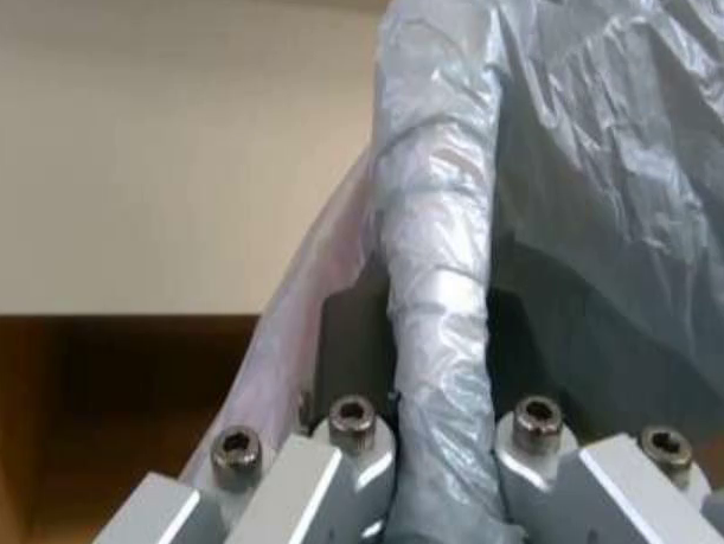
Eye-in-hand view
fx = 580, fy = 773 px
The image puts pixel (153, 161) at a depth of two hundred sixty-six millimetres.
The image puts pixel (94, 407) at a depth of five hundred forty-eight millimetres.
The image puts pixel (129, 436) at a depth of five hundred thirty-one millimetres.
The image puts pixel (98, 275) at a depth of two hundred eighty-one millimetres.
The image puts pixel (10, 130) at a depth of two hundred forty-five millimetres.
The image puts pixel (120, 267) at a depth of two hundred eighty-two millimetres.
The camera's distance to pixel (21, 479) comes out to four hundred five millimetres.
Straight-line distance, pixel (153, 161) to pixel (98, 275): fifty-three millimetres.
